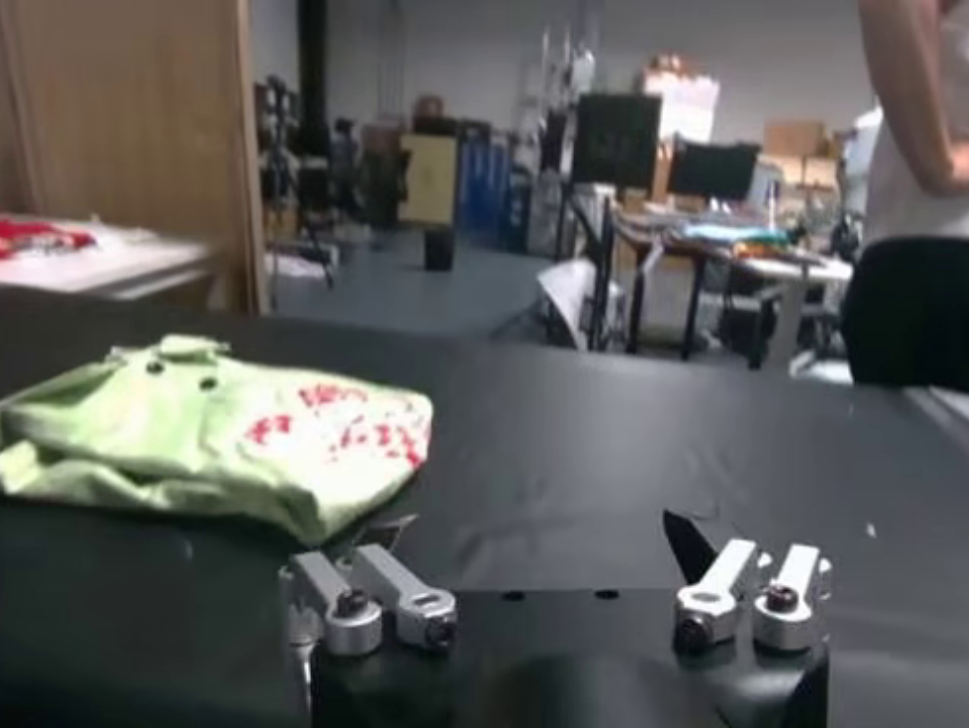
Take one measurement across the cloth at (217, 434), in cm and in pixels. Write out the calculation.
Physical size ≈ 28.3 cm
Opposite edges: (2, 401), (416, 466)
Size in pixels = √((416 − 2)² + (466 − 401)²) = 419 px
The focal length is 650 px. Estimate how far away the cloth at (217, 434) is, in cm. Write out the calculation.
Depth = focal length × physical size ÷ size in pixels = 650 × 28.3 ÷ 419 = 43.9 cm
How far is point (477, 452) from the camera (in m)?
0.52
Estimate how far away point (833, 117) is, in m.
6.68
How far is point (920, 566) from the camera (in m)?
0.42
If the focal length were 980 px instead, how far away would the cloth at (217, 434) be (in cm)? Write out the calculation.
Depth = focal length × physical size ÷ size in pixels = 980 × 28.3 ÷ 419 = 66.2 cm
